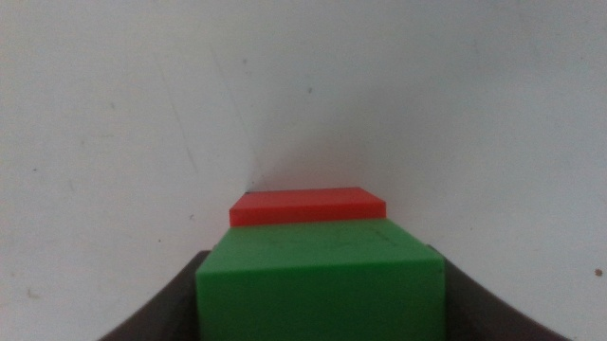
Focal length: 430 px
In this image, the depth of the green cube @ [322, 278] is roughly 8.6 centimetres.
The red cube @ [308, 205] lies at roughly 15.2 centimetres from the camera.
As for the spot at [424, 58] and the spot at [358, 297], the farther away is the spot at [424, 58].
